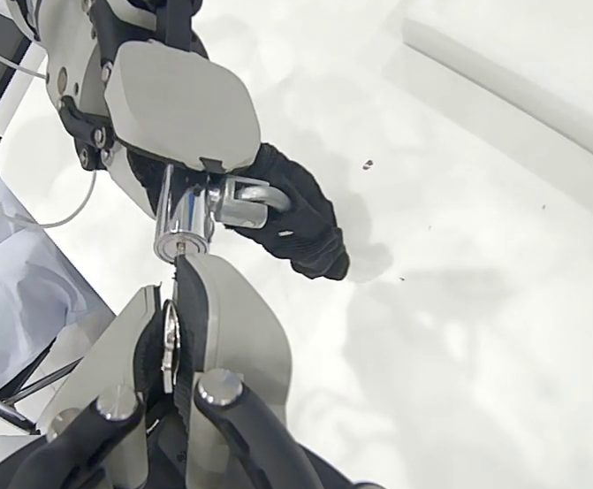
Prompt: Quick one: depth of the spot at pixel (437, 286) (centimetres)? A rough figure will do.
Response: Approximately 39 centimetres.

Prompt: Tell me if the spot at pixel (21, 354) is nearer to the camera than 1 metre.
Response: Yep.

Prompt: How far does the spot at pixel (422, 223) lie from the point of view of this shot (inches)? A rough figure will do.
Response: Approximately 16 inches.

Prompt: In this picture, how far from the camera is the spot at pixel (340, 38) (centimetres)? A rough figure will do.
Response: Approximately 44 centimetres.

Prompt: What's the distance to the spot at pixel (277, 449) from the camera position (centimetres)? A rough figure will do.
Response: Approximately 7 centimetres.

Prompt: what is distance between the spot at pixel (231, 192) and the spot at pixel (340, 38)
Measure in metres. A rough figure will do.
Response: Approximately 0.35 metres.

